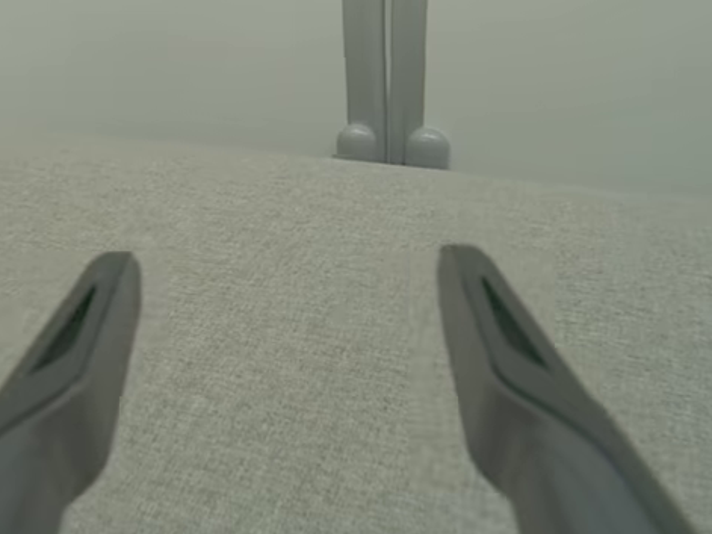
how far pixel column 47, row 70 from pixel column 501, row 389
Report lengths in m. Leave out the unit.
0.795
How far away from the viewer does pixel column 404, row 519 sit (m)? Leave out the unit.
0.203
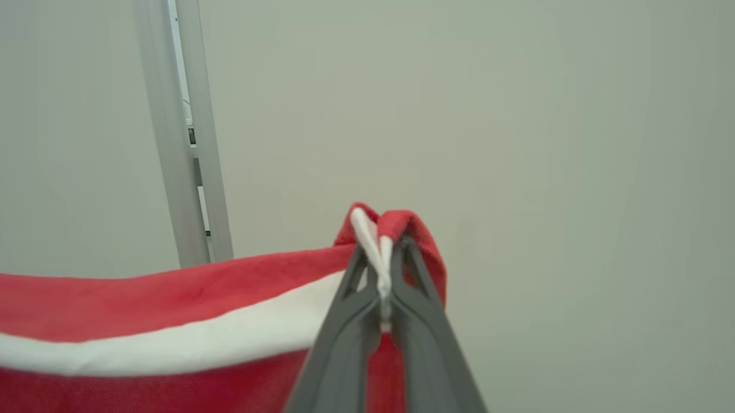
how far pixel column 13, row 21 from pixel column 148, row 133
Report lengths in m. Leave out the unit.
0.234
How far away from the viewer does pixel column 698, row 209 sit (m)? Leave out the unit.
0.484
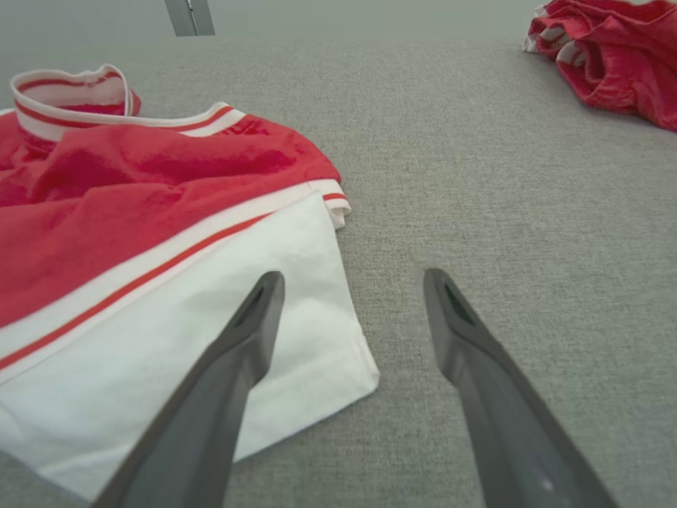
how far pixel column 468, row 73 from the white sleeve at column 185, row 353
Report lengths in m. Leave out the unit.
0.283
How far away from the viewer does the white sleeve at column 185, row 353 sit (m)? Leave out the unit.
0.104
